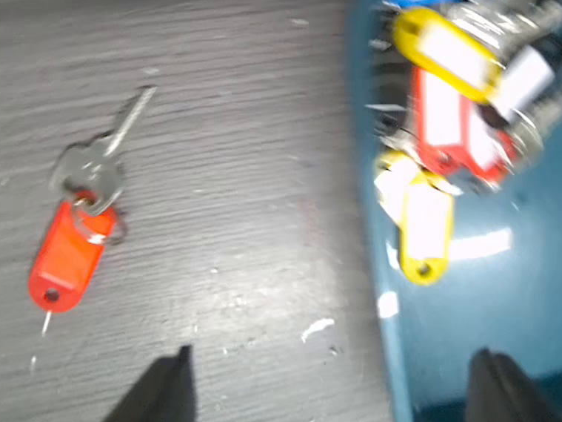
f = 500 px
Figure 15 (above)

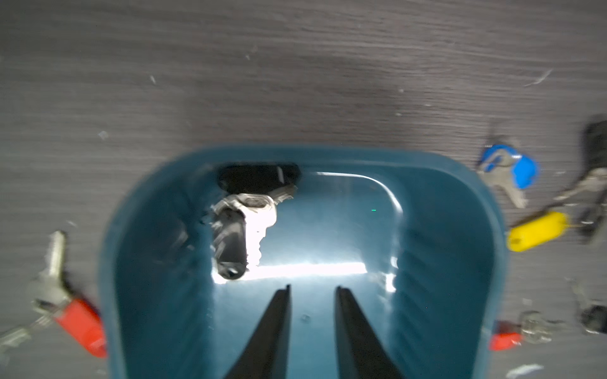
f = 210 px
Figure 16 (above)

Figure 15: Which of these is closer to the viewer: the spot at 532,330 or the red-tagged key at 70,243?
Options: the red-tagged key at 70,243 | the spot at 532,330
the red-tagged key at 70,243
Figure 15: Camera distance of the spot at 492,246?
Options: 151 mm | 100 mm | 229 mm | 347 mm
229 mm
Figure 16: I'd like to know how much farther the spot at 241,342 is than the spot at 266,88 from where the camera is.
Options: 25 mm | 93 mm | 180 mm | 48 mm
25 mm
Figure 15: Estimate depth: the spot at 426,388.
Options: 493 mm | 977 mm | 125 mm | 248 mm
248 mm
